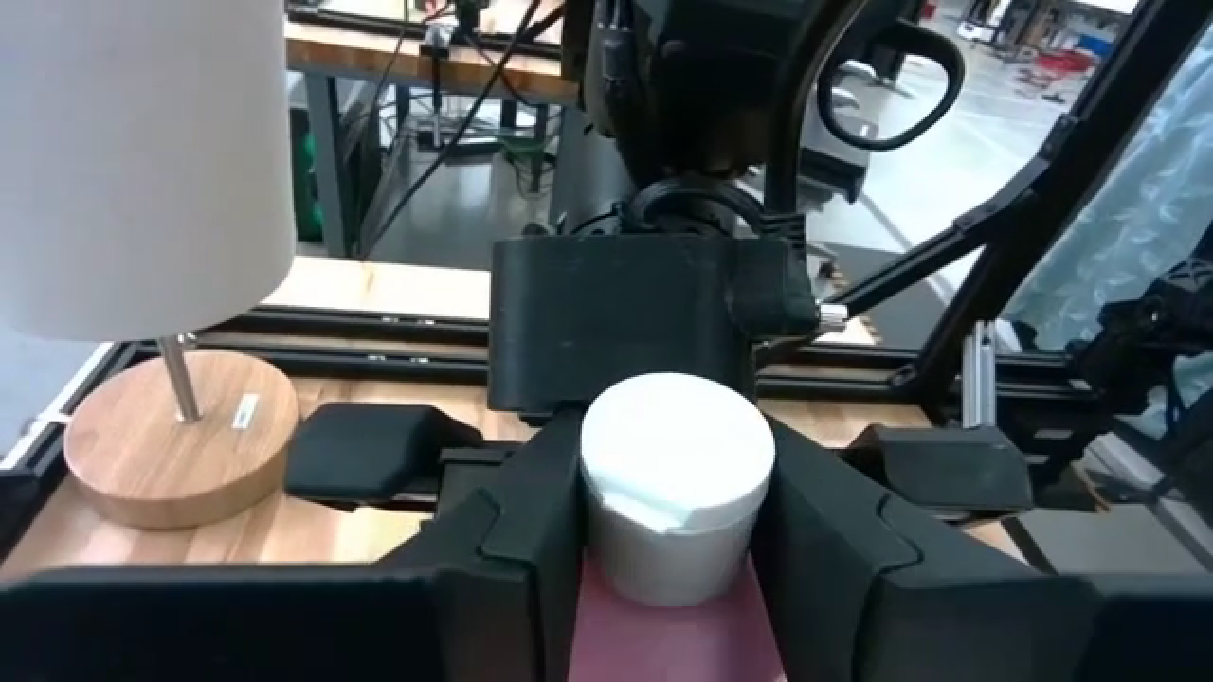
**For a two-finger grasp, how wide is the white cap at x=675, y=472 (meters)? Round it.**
0.03 metres.

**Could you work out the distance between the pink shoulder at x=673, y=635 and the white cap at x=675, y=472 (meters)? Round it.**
0.03 metres.

